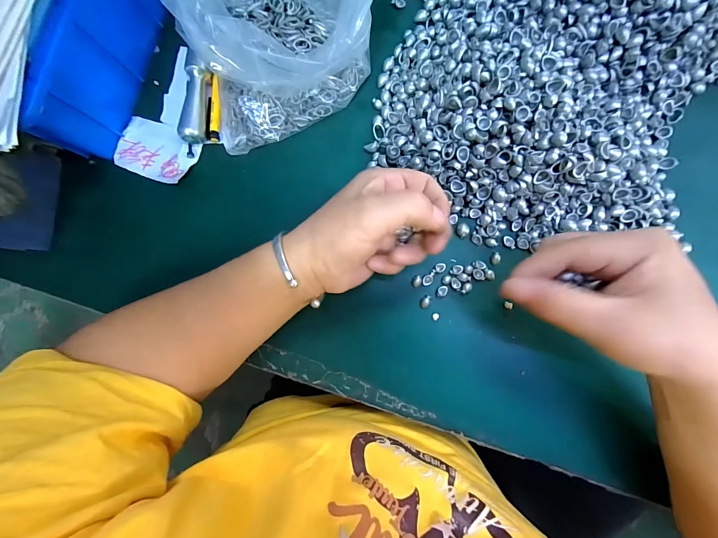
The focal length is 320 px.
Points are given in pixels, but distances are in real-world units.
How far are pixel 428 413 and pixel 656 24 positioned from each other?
0.35 meters

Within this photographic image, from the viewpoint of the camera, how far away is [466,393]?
0.26 meters

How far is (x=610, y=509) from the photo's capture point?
0.36 m

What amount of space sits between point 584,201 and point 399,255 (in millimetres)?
160

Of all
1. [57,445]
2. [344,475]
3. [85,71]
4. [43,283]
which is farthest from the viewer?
[43,283]

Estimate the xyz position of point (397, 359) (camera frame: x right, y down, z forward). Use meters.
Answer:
(0.033, 0.076, 0.267)

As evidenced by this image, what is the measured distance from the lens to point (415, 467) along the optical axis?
20.4cm

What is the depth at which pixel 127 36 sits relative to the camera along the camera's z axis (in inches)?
10.55

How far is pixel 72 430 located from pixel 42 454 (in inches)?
0.54

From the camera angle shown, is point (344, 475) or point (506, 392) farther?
point (506, 392)

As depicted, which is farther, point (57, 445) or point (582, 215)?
point (582, 215)

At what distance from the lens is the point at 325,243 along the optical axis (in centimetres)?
18.6

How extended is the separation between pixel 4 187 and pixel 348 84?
26.9cm

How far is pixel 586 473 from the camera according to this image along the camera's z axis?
251 millimetres

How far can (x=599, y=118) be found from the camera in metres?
0.24

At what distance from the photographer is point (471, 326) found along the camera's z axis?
26.2 cm

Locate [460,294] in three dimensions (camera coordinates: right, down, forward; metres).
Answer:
(0.084, 0.021, 0.264)

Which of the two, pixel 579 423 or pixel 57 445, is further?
pixel 579 423

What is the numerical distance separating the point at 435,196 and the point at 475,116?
3.38 inches

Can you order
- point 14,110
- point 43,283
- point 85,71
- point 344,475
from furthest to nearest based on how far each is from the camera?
point 43,283 > point 85,71 > point 14,110 > point 344,475

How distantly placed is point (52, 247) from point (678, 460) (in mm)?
512

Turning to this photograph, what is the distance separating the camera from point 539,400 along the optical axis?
257 millimetres

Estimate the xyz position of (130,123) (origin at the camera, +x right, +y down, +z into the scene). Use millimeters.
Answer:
(-211, -134, 292)
